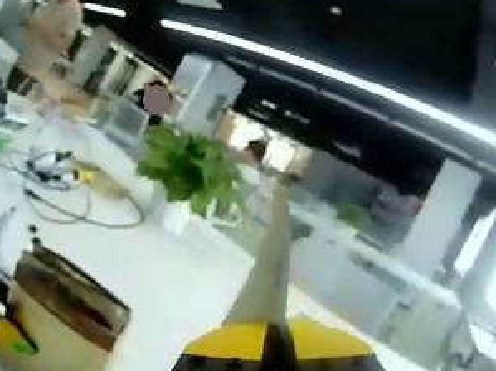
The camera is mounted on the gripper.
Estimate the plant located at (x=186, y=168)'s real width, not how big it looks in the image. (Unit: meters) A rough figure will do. 0.20 m.
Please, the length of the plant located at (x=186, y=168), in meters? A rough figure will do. 0.32 m.
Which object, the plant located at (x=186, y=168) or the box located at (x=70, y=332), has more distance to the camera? The plant.
